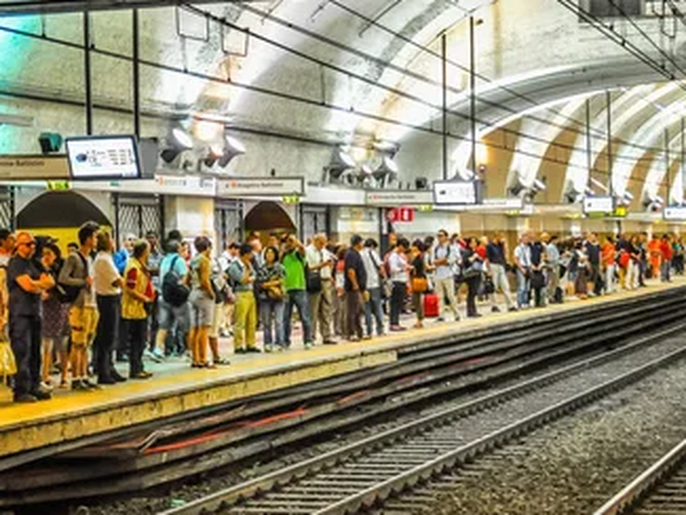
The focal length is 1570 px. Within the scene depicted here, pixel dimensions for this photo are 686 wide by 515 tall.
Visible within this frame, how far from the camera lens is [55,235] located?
22.7 m

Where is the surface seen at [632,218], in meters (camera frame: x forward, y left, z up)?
(55.57, -10.08, 1.36)

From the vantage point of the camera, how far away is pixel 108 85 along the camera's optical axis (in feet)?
79.7

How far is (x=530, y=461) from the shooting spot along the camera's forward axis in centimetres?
1521

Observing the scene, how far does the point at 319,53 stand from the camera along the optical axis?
30.7 meters

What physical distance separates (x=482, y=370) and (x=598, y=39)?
14.9 metres

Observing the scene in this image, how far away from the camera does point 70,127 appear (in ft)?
78.5

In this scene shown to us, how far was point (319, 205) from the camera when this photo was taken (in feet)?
105

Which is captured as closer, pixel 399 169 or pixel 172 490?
pixel 172 490

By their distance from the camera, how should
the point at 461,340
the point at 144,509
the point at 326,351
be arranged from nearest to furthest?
1. the point at 144,509
2. the point at 326,351
3. the point at 461,340

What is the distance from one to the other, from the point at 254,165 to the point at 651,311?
528 inches

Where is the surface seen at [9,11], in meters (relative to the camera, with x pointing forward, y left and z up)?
(17.38, 3.71, 2.74)

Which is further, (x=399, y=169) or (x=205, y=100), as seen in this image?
(x=399, y=169)

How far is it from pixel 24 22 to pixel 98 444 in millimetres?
9569

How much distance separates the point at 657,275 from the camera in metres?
56.8

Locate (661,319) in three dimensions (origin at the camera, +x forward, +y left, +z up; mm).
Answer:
(38766, -7749, -1521)

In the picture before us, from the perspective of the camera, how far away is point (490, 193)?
46582mm

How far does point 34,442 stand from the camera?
40.9 ft

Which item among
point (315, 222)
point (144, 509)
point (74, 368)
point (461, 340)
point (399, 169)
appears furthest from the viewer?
point (399, 169)

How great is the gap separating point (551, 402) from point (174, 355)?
497 centimetres

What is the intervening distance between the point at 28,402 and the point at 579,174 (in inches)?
1643

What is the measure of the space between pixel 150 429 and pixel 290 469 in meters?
1.32

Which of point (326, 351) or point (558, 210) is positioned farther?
point (558, 210)
